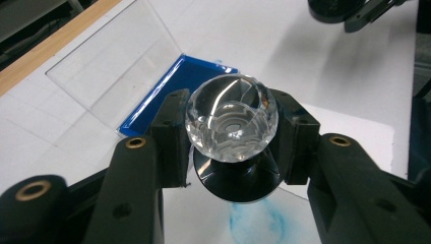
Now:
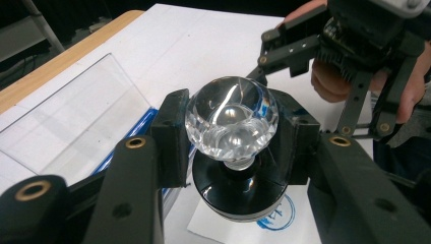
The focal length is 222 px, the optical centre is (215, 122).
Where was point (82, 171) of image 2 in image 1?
[122, 112]
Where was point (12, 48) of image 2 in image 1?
[37, 11]
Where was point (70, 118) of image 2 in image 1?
[110, 59]
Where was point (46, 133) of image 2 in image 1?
[91, 71]
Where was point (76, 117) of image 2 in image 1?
[115, 58]
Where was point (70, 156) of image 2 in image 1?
[109, 99]
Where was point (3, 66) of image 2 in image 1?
[30, 30]
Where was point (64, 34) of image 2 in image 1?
out of view
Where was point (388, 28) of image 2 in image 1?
out of view
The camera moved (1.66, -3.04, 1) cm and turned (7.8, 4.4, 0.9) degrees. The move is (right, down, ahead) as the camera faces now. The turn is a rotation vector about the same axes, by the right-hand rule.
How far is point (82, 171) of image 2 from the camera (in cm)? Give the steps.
Same point in image 1: (122, 112)
Lens distortion: small
Without the rotation = (122, 112) rotated by (-7.8, -4.4, -0.9) degrees = (101, 144)
Disparity in y = 144 - 171 = -27 px
Pixels from centre = 144 - 122 = 22 px
Depth = (focal length * move down - pixels from centre * move ahead) / disparity = (222 * (-3.04) - 22 * 1) / (-27) = (-674.88 - 22) / (-27) = -696.88 / (-27) = 25.8 cm
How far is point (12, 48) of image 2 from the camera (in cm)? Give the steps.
Same point in image 1: (37, 11)
Lens distortion: small
Without the rotation = (37, 11) rotated by (-7.8, -4.4, -0.9) degrees = (17, 44)
Disparity in x = 17 - 12 = 5 px, too small to triangulate
Estimated depth: about 135.0 cm
